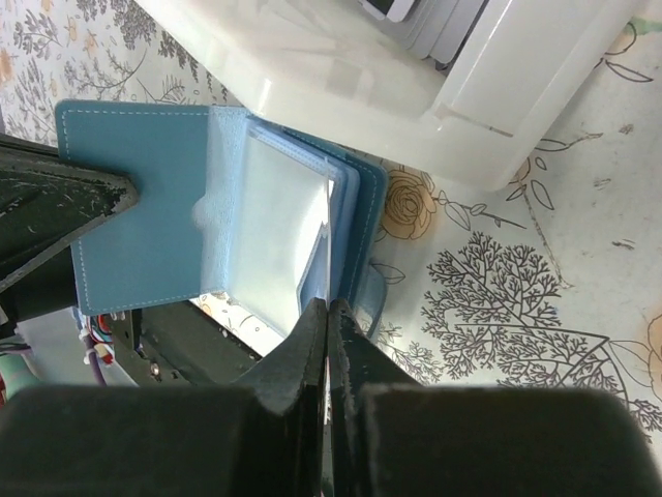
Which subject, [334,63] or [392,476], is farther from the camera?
[334,63]

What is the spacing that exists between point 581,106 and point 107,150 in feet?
0.559

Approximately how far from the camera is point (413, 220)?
168 mm

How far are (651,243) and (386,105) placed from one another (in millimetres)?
82

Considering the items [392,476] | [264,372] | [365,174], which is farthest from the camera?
[365,174]

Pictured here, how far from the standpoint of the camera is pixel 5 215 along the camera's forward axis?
16.9cm

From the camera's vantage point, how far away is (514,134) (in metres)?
0.106

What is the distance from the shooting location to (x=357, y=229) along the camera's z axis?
0.561 feet

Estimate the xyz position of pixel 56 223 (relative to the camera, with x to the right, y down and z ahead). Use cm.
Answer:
(-11.0, -1.0, 17.8)

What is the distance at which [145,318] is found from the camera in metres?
0.348

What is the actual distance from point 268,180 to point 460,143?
0.339ft

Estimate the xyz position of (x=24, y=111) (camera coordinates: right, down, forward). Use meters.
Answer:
(-0.296, -0.133, 0.430)

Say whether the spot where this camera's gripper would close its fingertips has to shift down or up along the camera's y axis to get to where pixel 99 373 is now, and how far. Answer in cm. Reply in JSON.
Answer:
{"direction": "down", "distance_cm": 10.3}

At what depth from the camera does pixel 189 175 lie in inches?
7.94

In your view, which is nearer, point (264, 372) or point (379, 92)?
point (264, 372)

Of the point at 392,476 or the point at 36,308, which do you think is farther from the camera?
the point at 36,308

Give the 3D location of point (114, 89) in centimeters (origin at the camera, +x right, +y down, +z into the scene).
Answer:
(-14.5, -10.6, 29.8)

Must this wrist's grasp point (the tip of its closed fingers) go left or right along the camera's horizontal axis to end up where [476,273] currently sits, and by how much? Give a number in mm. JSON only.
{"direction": "right", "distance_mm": 51}

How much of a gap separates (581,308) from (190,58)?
0.707ft

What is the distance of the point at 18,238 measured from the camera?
0.174 meters

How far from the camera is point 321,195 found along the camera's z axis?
6.81 inches

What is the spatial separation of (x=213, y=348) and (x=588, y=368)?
21.8 centimetres

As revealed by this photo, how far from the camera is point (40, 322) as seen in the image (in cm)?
57.5

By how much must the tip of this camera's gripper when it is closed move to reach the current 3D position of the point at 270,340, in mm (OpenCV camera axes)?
(-32, 30, 97)

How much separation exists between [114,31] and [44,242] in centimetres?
17.0

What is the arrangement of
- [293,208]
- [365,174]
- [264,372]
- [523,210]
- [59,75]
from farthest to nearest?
[59,75] > [293,208] > [365,174] > [523,210] > [264,372]

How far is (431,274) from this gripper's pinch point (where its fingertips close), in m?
0.044
